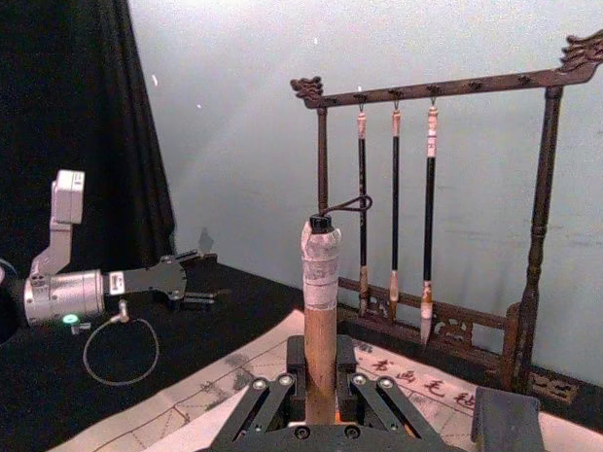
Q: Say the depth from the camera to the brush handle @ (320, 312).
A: The brush handle @ (320, 312) sits about 139 mm away.
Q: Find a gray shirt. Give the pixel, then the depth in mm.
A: I don't see any gray shirt in this image.
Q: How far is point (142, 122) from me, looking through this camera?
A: Point (142, 122) sits about 994 mm away.
